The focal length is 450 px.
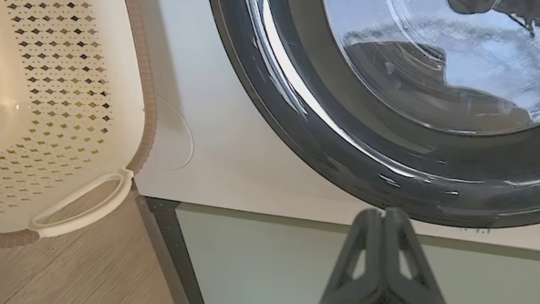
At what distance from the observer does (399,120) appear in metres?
0.444

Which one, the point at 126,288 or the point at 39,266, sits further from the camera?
the point at 126,288

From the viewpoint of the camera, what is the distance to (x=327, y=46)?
0.445m

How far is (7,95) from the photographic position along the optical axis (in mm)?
524

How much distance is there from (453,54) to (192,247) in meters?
0.474

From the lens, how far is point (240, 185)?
60.0 centimetres

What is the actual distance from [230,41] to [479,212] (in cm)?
29.6

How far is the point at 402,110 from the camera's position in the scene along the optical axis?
445mm

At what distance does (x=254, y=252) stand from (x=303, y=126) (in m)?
0.260

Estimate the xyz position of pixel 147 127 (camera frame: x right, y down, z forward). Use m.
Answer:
(-0.121, -0.025, 0.508)

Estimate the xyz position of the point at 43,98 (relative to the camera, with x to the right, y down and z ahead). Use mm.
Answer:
(-227, -55, 528)

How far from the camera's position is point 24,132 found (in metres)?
0.528

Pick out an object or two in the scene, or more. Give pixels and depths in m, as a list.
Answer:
- door (311, 117): 0.459 m

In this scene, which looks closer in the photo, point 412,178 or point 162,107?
point 412,178

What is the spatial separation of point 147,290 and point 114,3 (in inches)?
18.65

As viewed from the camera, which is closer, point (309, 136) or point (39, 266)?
point (309, 136)

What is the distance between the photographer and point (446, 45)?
41.3cm

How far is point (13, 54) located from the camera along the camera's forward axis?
1.694 feet
